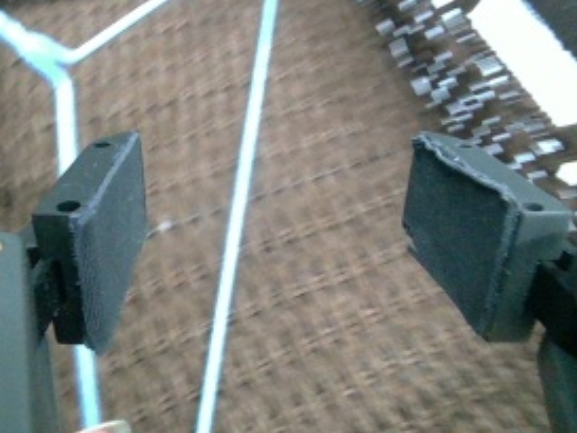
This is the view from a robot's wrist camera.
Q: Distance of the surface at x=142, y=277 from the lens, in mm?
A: 209
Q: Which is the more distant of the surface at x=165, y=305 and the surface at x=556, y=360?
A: surface at x=165, y=305
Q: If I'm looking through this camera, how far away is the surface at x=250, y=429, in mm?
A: 193
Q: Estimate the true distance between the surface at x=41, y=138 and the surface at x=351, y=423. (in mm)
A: 204
